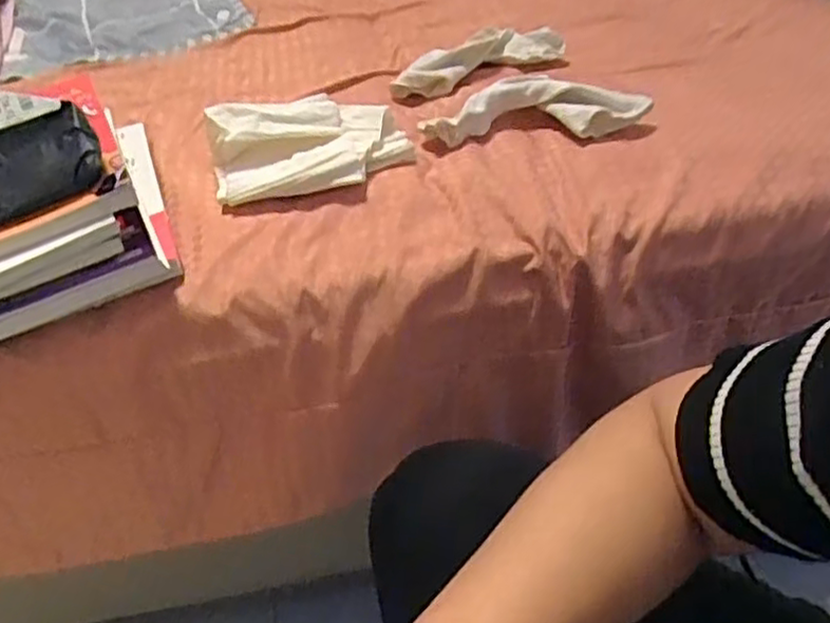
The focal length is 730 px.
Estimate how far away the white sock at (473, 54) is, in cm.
72.0
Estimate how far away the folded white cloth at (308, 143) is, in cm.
58.6
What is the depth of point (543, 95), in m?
0.600
